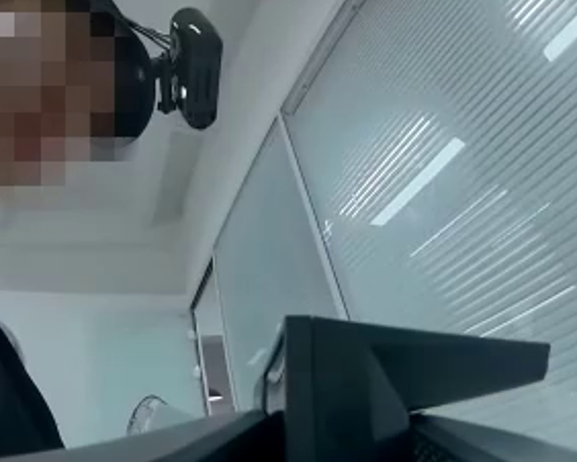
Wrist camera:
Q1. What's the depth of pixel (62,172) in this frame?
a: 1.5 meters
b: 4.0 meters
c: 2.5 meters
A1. c

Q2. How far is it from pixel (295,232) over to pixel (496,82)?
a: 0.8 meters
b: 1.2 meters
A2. a

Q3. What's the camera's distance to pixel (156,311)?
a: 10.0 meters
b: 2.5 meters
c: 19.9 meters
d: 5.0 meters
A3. b

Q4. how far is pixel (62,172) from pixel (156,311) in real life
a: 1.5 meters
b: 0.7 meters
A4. a

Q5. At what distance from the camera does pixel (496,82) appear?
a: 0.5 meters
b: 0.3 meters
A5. a

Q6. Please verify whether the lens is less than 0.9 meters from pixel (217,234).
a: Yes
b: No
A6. b

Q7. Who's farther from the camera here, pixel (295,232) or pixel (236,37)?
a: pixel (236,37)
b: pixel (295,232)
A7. a

